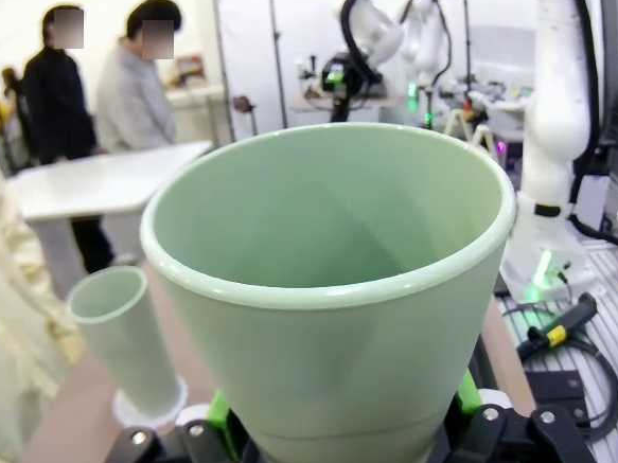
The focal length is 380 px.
Operator: How far back from the lens is point (171, 173)?
Robot: 1143 millimeters.
Operator: Please tell me the depth of point (157, 260) as seen from the camera.
Robot: 68 millimeters.
Operator: does point (521, 197) sit further than 1500 millimeters away from the lens
(yes/no)
Robot: No.
Operator: Tell me if point (529, 403) is farther away than point (194, 55). (yes/no)
Robot: No.
